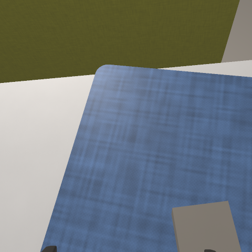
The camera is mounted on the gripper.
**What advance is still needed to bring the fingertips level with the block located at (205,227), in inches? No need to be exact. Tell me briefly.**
The gripper's remaining advance to be level with the block located at (205,227) is 2 inches.

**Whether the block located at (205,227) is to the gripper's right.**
yes

